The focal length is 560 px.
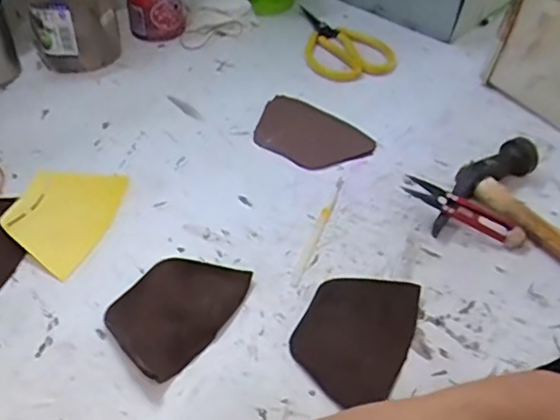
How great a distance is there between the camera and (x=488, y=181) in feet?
1.540

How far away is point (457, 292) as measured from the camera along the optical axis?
1.349 ft

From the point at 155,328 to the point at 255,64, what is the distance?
38.1 cm

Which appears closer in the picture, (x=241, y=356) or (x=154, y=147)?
(x=241, y=356)

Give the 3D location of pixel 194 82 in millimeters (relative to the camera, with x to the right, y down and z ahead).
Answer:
(-93, -137, 603)

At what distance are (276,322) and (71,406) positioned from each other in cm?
13.9

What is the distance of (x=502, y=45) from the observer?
592 millimetres

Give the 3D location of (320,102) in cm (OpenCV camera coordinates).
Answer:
(4.2, -11.1, 58.0)

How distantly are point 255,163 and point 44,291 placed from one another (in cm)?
20.5

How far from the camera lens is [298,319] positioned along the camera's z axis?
0.388 metres

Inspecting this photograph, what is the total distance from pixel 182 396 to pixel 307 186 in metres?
0.213

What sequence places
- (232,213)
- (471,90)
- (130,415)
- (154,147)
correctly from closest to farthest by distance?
1. (130,415)
2. (232,213)
3. (154,147)
4. (471,90)

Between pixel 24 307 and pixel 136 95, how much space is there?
0.272 meters

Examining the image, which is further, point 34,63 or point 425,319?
point 34,63

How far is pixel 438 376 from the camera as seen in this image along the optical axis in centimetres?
36.3

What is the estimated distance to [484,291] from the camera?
41.3cm

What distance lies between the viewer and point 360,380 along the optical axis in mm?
362

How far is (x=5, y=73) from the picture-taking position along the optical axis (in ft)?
1.906

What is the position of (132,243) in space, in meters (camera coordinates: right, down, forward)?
(-0.115, 0.026, 0.436)

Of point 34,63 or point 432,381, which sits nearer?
point 432,381

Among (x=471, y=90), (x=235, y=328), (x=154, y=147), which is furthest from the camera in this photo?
(x=471, y=90)

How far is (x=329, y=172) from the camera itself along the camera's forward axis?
50.4cm

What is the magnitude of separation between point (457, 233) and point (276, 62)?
0.322m
